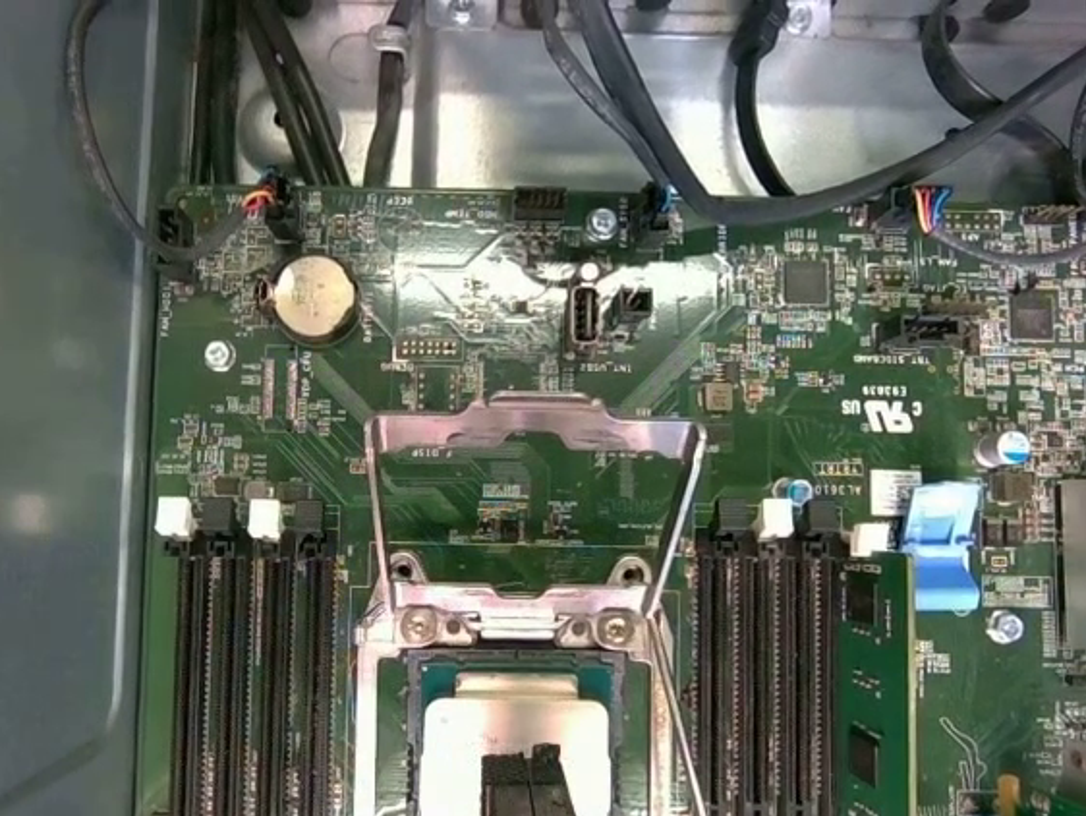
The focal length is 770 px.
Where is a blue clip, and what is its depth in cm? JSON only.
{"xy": [940, 521], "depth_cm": 18.3}
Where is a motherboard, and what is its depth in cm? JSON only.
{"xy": [429, 517], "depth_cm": 18.7}
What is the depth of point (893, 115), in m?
0.210
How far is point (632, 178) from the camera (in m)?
0.208
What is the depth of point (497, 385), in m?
0.190
